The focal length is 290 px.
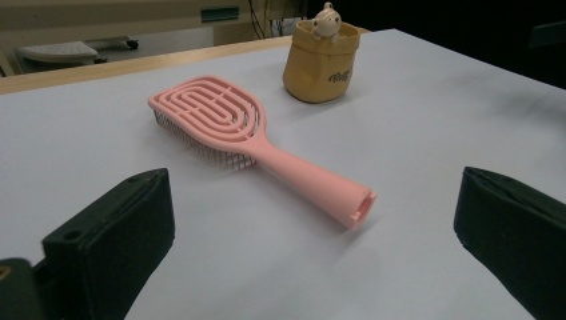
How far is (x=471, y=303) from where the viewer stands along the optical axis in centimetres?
17.5

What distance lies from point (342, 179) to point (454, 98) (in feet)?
0.99

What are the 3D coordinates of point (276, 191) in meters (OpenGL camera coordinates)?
(-0.005, -0.025, -0.231)

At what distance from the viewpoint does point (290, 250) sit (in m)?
0.19

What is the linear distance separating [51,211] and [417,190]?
0.911 feet

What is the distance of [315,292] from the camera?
0.557 ft

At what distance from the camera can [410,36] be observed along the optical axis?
0.63 m

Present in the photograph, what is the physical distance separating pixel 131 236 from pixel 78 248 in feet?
0.04

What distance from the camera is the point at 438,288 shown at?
0.18 m

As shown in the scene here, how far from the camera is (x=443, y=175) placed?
0.27m

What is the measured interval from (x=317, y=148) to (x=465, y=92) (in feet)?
0.96

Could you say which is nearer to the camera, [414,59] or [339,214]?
[339,214]

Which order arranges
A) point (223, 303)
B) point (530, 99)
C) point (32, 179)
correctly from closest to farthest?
point (223, 303)
point (32, 179)
point (530, 99)

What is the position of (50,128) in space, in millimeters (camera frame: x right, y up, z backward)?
(-211, 29, -260)

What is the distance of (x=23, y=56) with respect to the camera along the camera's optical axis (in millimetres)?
1485

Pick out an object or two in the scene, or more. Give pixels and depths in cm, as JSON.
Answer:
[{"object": "hairbrush", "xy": [254, 151], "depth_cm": 23.0}]

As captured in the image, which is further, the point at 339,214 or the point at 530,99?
the point at 530,99

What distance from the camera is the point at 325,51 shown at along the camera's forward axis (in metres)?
0.31
